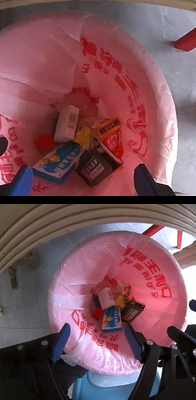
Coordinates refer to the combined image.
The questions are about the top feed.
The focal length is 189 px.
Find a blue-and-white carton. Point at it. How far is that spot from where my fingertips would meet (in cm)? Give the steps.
Where the fingertips would meet: pixel (84, 171), depth ≈ 12.9 cm
Blue-and-white carton: pixel (58, 161), depth ≈ 33.0 cm
Ahead = object depth − fingertip depth = 33.0 − 12.9 = 20.1 cm
Right of the fingertips ≈ -4.5 cm
Down from the fingertips ≈ 3.9 cm
Total distance = √(ahead² + right² + down²) = √(20.1² + (-4.5)² + 3.9²) = 21.0 cm
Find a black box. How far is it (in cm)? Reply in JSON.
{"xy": [94, 167], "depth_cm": 31.3}
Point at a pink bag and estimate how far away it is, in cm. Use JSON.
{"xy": [23, 78], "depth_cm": 27.2}
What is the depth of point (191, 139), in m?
0.367
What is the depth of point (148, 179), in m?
0.095
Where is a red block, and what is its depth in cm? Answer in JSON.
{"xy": [42, 141], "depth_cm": 36.4}
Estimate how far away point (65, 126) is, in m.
0.346
